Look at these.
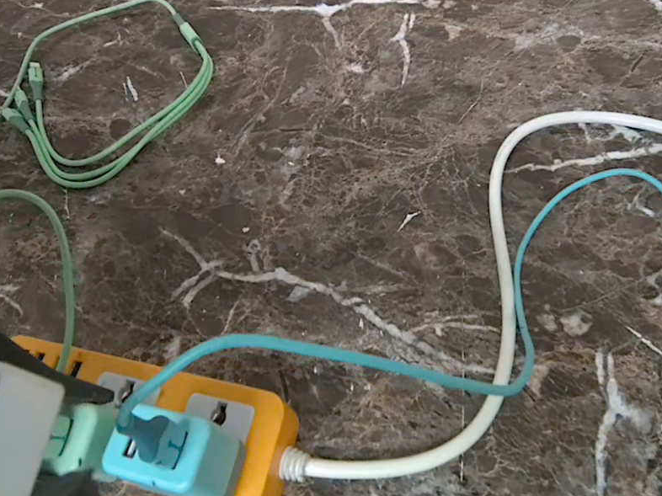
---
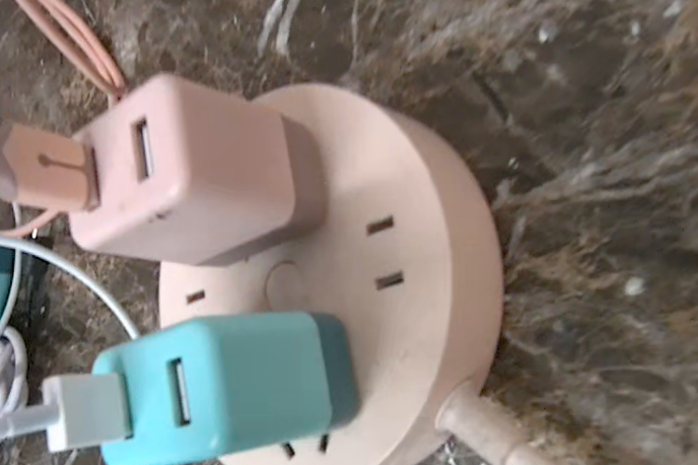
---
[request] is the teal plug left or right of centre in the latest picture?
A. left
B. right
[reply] A.
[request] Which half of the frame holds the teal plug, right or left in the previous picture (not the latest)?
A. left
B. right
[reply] A.
